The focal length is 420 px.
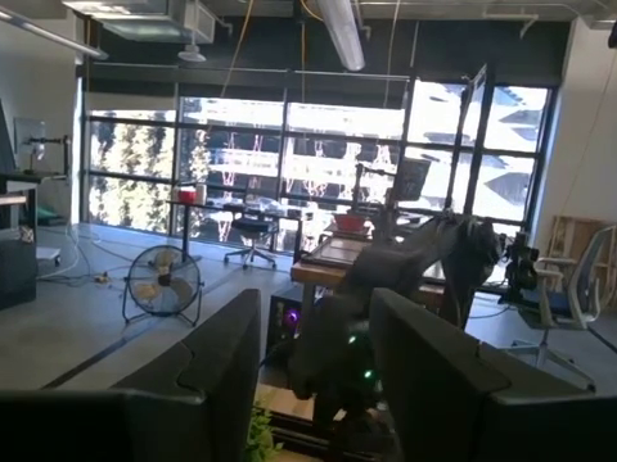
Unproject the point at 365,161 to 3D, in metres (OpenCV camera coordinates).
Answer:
(0.610, -0.754, 4.539)

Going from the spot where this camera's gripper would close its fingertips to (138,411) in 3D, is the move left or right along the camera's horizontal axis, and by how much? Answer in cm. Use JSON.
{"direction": "left", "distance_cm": 1.8}

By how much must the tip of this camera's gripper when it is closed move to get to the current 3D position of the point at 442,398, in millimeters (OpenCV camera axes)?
(19, 8, -39)

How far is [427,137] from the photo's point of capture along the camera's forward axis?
14.420 ft

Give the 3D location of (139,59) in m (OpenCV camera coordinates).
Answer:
(-2.046, -2.077, 4.916)

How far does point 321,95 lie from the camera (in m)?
4.571

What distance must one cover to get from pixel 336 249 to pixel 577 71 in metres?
3.279

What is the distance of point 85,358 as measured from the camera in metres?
2.440

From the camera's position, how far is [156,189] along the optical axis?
4.980 metres

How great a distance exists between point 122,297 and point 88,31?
3393mm

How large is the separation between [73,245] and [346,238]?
3362 millimetres

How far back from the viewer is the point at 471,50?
4.311m

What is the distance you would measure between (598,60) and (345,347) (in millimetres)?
4726

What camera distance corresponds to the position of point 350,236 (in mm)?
2720

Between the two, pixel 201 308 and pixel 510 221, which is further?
pixel 510 221

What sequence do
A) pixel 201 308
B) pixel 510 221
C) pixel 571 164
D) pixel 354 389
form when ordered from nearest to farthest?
pixel 354 389, pixel 201 308, pixel 571 164, pixel 510 221

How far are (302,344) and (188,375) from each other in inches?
18.00

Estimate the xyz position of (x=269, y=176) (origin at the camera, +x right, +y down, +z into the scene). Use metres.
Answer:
(-0.452, -0.623, 4.752)

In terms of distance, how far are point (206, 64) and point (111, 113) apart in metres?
1.370

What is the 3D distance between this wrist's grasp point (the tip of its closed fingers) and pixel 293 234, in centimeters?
464.9

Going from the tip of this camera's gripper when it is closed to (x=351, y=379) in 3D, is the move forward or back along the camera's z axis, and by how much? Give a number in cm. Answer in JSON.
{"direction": "forward", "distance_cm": 35.7}

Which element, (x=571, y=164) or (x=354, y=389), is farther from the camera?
(x=571, y=164)

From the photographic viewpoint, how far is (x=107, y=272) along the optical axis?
153.24 inches

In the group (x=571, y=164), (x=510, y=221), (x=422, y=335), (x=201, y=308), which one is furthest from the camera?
(x=510, y=221)

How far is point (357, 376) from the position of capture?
1.530 feet

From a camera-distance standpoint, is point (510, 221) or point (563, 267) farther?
point (510, 221)

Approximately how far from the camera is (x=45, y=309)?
3027mm
